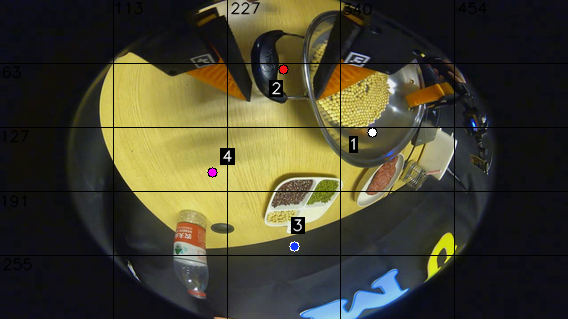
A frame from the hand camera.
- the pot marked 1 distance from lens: 8.6 inches.
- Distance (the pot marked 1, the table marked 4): 10.9 inches.
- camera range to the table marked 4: 7.6 inches.
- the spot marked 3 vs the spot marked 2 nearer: The spot marked 2.
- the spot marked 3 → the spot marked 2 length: 19.6 inches.
